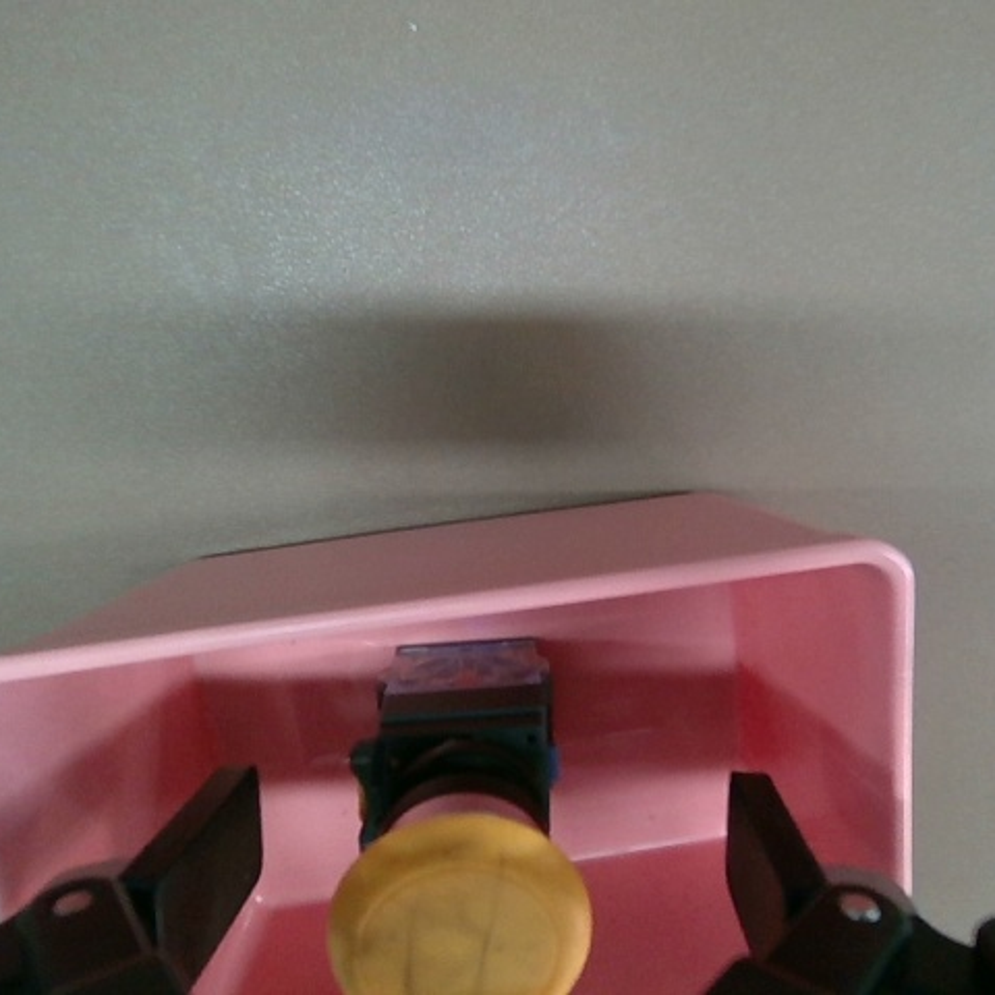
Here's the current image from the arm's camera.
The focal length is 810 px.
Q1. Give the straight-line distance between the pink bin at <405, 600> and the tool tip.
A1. About 67 millimetres.

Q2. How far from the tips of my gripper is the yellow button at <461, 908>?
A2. About 56 millimetres.

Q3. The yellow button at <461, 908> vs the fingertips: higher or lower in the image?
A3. Lower.

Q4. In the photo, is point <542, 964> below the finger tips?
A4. Yes.

